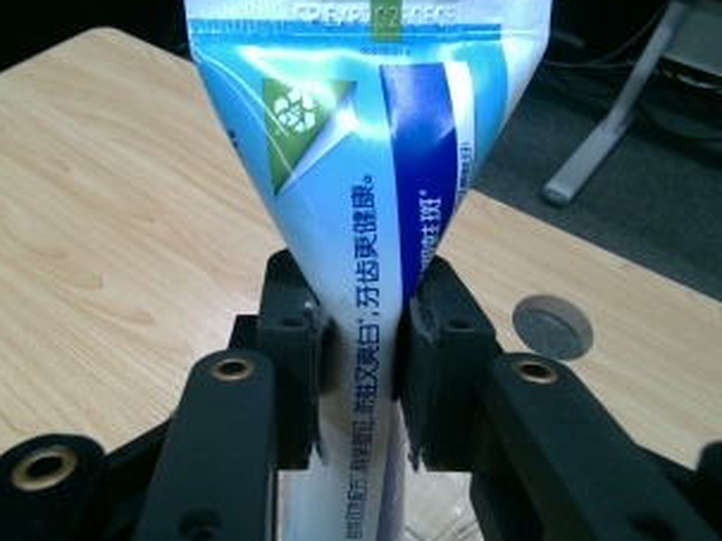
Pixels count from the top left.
How far into the scene is the spot at pixel (263, 432), counting from the camera in centimetres? A rough figure will do. Format: JSON

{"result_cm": 6}

Looking at this photo, what's the depth of the small round grey disc in centimetres? A rough figure will do. Format: JSON

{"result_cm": 34}

Point to the tube, then give the depth in centimetres. Format: JSON

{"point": [368, 189], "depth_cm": 8}

